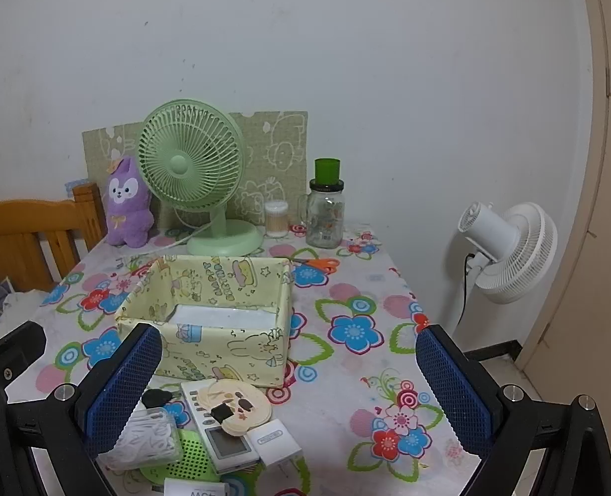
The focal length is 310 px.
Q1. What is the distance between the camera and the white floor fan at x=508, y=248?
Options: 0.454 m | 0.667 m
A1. 0.667 m

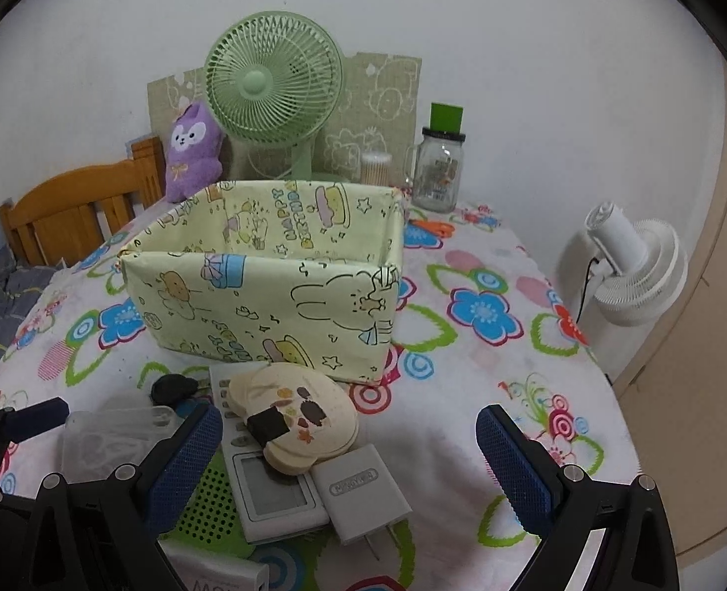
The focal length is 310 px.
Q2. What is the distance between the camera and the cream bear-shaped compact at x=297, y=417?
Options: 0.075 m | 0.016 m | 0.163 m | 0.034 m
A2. 0.163 m

